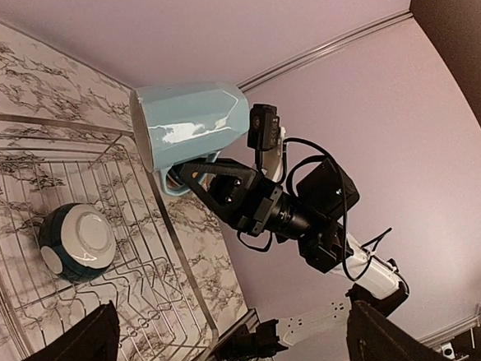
(1) Which direction in the camera image, right or left, would you advise sending the gripper so it ends up farther from the light blue mug?
1) right 2) left
Solution: 1)
(2) If the gripper's shell got scuffed by the light blue mug, which side, right or left in the camera's view, would the scuff least likely be on?
1) right 2) left
Solution: 1)
(3) After exchanging the two side halves of this picture, would the right half contain the bowl seen at (77, 242)?
1) no 2) yes
Solution: 2)
